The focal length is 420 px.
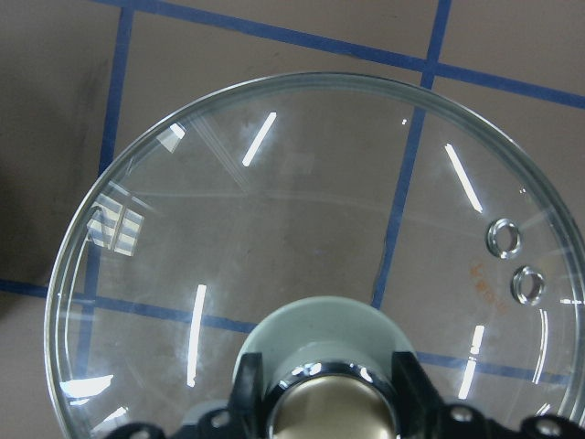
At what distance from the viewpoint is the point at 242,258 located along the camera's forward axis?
31.8cm

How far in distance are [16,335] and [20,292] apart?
3.8 centimetres

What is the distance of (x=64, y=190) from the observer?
33.4 cm

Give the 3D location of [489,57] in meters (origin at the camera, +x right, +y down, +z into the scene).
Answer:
(0.152, -0.127, 0.334)

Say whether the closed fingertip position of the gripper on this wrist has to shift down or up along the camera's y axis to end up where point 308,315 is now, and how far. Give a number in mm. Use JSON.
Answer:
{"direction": "up", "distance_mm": 25}

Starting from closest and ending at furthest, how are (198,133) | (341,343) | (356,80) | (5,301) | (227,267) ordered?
1. (341,343)
2. (356,80)
3. (198,133)
4. (227,267)
5. (5,301)

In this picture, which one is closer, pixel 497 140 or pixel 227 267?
pixel 497 140

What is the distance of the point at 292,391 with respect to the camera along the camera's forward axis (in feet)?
0.40

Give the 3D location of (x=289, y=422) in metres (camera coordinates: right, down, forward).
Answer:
(-0.003, 0.059, 0.120)

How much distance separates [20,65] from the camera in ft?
1.04

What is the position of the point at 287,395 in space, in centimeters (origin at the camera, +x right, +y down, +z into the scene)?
(-0.3, 5.2, 12.2)

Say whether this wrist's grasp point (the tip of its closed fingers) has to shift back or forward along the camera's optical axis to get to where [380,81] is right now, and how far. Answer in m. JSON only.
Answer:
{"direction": "forward", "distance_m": 0.028}

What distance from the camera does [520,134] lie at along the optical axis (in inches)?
13.60

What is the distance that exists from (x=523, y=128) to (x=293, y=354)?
0.30m

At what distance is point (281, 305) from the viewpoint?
334 mm

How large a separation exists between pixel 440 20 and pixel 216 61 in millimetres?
177

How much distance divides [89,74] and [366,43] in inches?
8.45

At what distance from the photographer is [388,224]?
344 millimetres

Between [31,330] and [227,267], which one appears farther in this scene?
[31,330]

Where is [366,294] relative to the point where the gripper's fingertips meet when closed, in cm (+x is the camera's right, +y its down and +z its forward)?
(4.7, 0.6, 19.7)

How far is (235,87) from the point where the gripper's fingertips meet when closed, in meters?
0.12

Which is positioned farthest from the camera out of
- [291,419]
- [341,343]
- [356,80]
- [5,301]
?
[5,301]

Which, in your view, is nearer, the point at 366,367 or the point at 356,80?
the point at 366,367

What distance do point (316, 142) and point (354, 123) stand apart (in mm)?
31

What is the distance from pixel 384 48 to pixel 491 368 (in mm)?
275

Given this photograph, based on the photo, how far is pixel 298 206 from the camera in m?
0.32

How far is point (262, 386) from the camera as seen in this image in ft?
0.46
